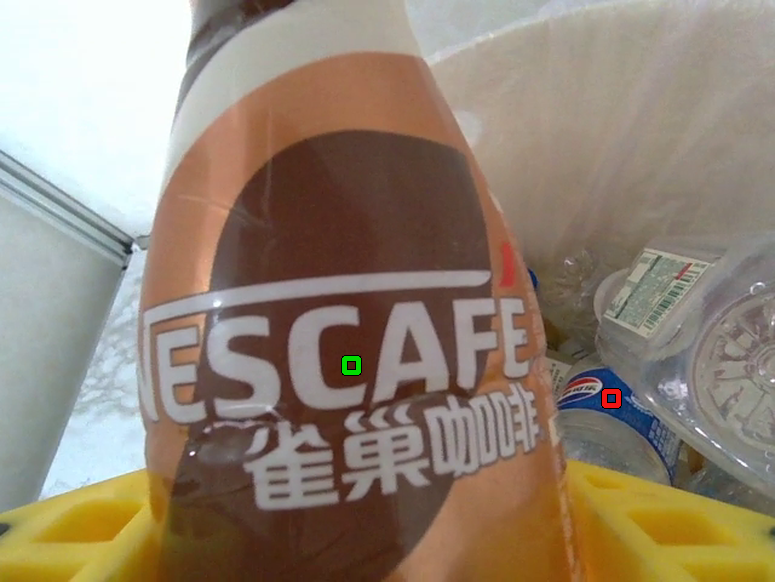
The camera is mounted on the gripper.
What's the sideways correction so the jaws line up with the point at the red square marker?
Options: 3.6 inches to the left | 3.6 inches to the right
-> 3.6 inches to the right
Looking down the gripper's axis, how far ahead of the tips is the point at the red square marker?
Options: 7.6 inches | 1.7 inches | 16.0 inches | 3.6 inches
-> 3.6 inches
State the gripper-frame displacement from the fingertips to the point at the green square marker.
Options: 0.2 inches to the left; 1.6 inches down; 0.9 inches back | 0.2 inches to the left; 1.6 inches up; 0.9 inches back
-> 0.2 inches to the left; 1.6 inches up; 0.9 inches back
